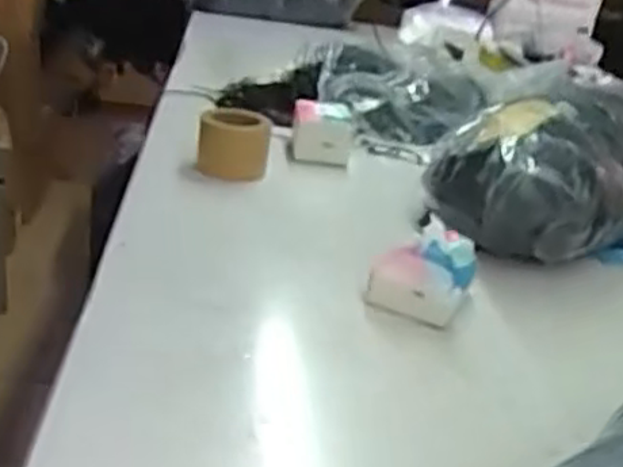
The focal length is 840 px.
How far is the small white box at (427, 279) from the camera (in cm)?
92.8
